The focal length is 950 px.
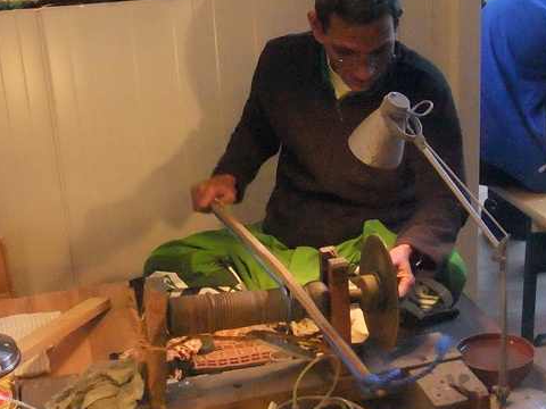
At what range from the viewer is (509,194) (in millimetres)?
2921

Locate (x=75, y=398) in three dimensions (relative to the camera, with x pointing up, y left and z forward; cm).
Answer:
(-32, 32, 157)

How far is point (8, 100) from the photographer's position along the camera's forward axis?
243cm

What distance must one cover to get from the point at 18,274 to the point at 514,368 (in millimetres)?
1449

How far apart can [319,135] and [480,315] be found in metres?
0.58

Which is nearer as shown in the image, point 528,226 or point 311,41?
point 311,41

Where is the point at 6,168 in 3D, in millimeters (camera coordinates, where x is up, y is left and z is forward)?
(86, 661, 2473)

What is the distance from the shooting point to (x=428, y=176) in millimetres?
2057

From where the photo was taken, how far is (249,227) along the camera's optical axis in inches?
94.9

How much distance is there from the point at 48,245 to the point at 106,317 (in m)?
0.48

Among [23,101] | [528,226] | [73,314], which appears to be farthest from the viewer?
[528,226]

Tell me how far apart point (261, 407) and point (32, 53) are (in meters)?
1.21

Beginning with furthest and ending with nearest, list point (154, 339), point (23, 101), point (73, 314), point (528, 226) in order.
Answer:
1. point (528, 226)
2. point (23, 101)
3. point (73, 314)
4. point (154, 339)

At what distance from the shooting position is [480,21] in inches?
103

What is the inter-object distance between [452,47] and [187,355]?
1270mm

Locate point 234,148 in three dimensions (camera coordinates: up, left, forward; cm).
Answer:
(13, 9, 226)

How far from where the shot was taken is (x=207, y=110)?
8.34 ft

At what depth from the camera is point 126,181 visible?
255 cm

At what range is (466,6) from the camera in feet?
8.41

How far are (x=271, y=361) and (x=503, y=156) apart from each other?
4.76 ft

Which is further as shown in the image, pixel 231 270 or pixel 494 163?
pixel 494 163

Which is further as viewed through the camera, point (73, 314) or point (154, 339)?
point (73, 314)

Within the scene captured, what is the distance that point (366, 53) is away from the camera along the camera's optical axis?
189 cm
